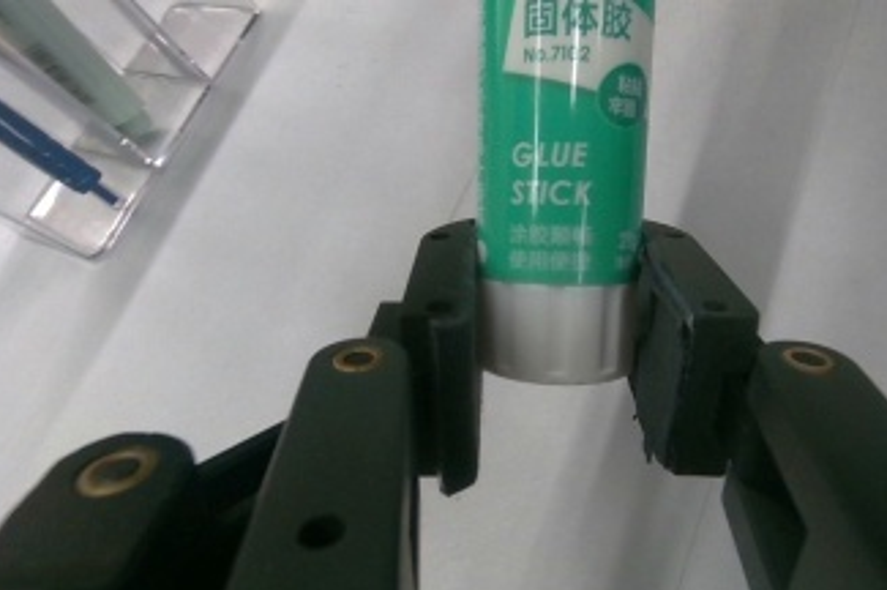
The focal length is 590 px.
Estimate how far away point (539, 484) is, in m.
0.142
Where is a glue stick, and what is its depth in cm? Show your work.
Location: (563, 47)
Edge pixels: (481, 189), (642, 193)
Span in the image = sqrt((642 - 481)^2 + (193 - 189)^2) = 161 px
True span ≈ 2.5 cm
Distance = focal length * true span / span in the image = 590 * 2.5 / 161 = 9.2 cm
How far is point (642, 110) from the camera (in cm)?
9.0
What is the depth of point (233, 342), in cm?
18.6
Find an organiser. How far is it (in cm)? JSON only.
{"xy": [75, 80], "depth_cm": 19.5}
